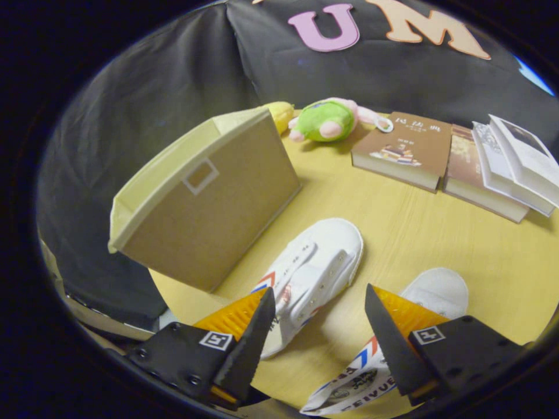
distance camera to point x=273, y=231: 31 centimetres
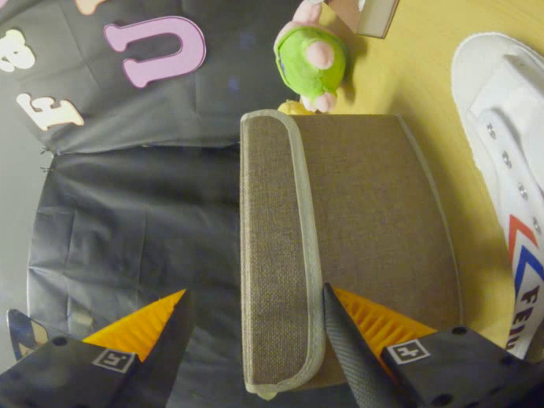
distance camera to point x=74, y=170: 105 centimetres
